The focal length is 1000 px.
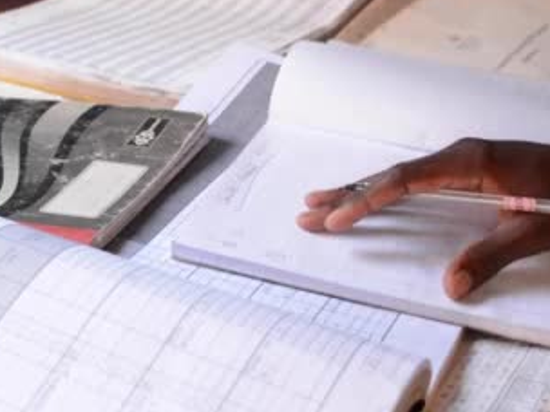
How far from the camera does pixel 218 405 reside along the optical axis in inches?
18.9

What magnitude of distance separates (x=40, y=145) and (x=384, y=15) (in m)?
0.47

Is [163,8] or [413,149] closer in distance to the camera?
[413,149]

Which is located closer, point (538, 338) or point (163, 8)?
point (538, 338)

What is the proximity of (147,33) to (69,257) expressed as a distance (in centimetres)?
50

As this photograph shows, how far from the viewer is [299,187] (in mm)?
714

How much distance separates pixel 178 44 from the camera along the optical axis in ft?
3.22

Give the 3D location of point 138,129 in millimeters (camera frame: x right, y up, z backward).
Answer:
(-106, 60, -765)

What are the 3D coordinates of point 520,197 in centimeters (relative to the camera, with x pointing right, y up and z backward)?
(16, 1, -66)

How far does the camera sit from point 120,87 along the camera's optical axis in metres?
0.88

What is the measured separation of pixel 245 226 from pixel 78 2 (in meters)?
0.52

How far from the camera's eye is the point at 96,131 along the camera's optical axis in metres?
0.77

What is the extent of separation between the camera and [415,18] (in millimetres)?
1038

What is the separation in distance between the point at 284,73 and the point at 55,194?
0.23 m

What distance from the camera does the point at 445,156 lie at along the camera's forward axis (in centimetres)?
68

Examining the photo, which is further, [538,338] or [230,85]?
[230,85]

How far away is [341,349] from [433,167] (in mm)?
218

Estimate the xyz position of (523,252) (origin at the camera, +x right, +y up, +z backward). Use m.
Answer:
(0.15, -0.03, -0.63)

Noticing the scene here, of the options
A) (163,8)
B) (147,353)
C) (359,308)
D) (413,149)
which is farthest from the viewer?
(163,8)

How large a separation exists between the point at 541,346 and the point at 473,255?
0.21 ft

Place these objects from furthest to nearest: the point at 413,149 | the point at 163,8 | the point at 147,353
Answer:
the point at 163,8 > the point at 413,149 > the point at 147,353

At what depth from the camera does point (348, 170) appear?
74 centimetres

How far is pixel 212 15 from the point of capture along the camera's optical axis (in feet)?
3.54
